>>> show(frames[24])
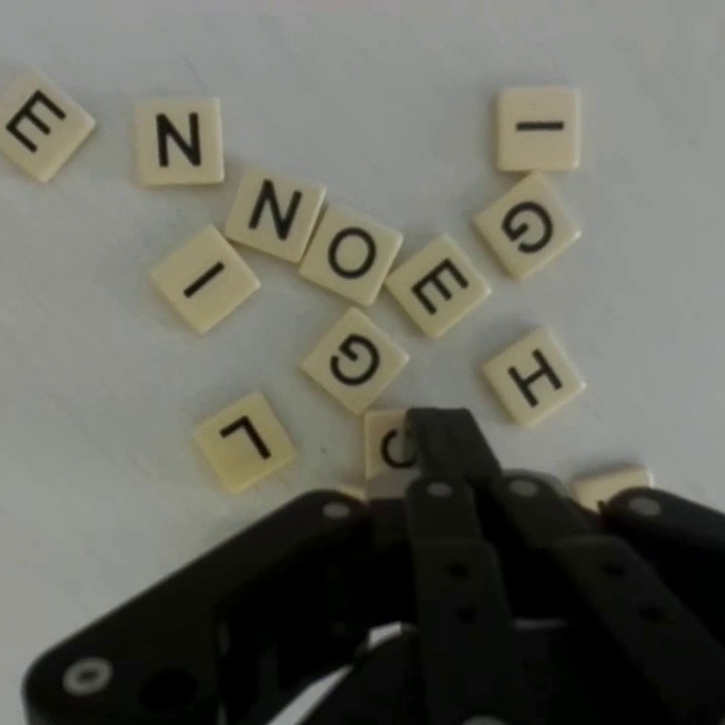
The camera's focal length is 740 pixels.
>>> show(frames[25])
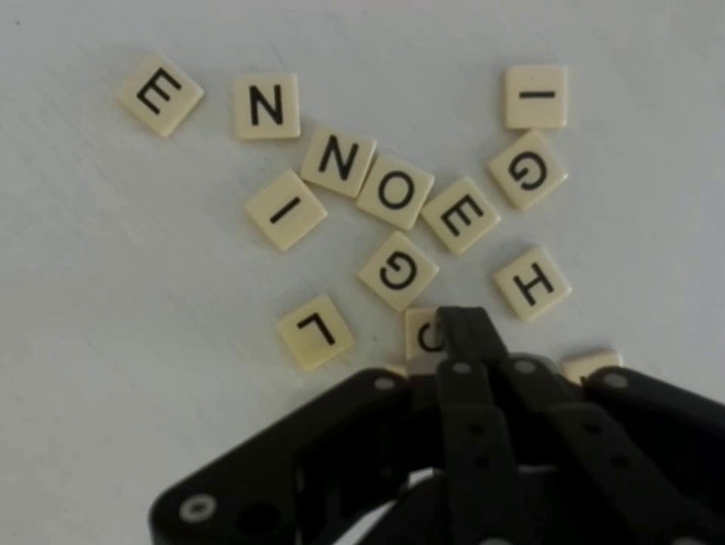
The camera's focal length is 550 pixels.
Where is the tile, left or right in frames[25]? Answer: Left.
